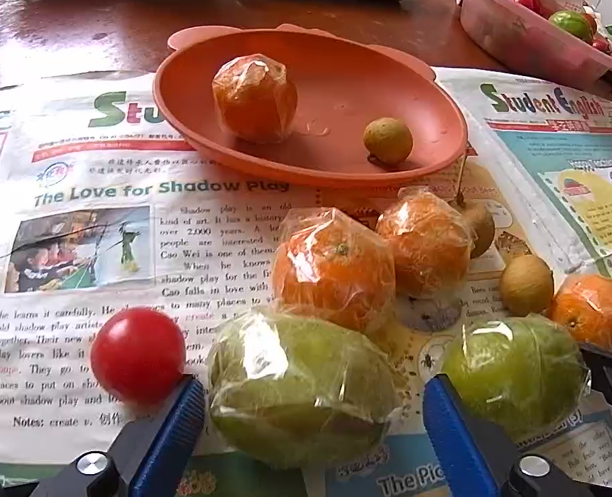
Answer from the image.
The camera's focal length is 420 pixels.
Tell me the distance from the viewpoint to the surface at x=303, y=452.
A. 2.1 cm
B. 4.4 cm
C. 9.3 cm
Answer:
C. 9.3 cm
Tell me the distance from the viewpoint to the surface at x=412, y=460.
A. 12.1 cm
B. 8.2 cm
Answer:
A. 12.1 cm
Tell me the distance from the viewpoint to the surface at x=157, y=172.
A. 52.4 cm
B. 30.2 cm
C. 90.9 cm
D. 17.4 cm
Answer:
D. 17.4 cm
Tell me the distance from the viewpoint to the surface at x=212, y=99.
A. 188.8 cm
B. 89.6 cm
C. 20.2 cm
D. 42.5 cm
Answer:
C. 20.2 cm
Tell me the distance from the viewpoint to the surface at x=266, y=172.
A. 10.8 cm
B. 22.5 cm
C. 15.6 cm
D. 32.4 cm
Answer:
C. 15.6 cm
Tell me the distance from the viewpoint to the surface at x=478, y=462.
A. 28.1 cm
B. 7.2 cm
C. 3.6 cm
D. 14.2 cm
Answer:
B. 7.2 cm
